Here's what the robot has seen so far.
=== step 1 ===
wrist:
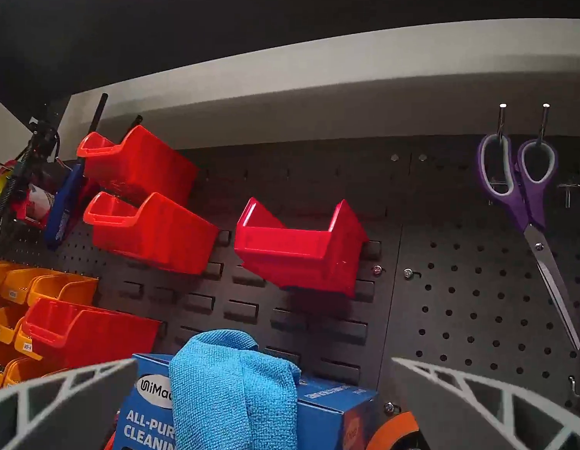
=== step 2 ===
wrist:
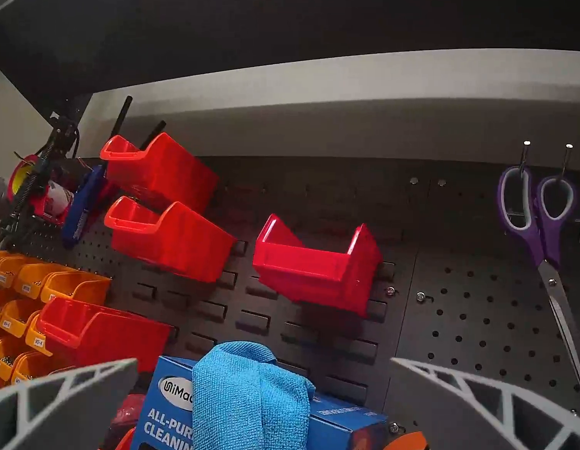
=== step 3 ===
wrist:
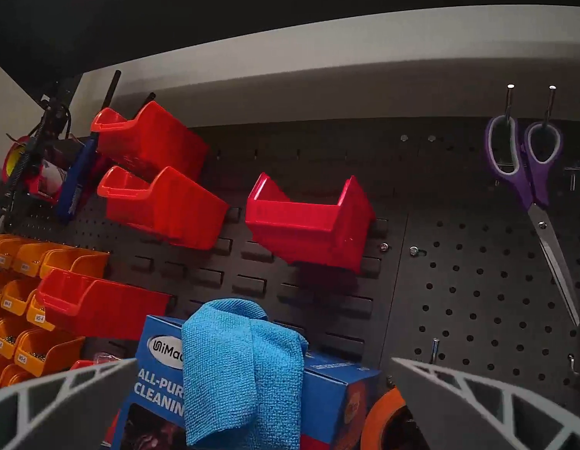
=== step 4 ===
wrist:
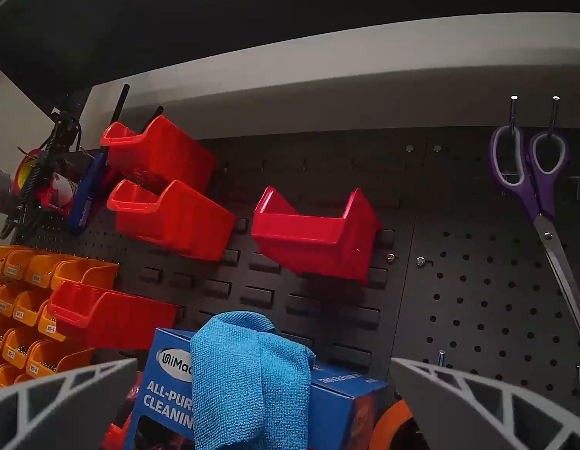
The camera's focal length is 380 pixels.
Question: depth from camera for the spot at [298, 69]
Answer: about 80.4 centimetres

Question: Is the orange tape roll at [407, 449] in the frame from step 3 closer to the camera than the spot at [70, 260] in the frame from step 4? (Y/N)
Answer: Y

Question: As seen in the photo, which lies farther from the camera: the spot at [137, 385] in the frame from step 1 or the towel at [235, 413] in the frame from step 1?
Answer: the spot at [137, 385] in the frame from step 1

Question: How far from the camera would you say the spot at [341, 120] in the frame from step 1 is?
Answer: about 69.1 centimetres

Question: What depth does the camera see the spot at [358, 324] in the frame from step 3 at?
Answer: about 44.0 centimetres

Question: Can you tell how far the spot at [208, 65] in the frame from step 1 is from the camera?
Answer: about 90.9 centimetres

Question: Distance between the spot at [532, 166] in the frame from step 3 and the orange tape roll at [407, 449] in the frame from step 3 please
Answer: about 29.9 centimetres

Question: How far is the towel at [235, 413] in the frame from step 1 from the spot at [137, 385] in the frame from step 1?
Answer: about 10.2 centimetres

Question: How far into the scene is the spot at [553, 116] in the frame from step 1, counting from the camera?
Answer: about 54.4 centimetres

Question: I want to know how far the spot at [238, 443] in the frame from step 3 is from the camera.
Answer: about 23.3 centimetres

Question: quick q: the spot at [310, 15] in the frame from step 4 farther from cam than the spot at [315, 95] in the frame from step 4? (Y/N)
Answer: N

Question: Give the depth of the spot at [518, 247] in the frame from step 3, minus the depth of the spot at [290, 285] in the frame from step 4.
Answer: -10.1 centimetres

